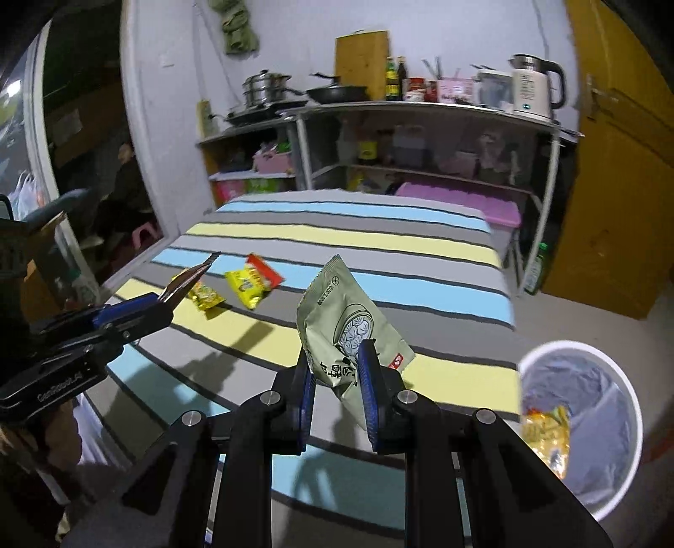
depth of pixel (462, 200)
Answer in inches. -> 37.3 in
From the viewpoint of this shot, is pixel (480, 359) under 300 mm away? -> yep
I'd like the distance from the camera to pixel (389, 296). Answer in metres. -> 0.277 m
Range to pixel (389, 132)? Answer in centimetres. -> 110.3 cm
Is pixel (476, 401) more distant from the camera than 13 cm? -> yep
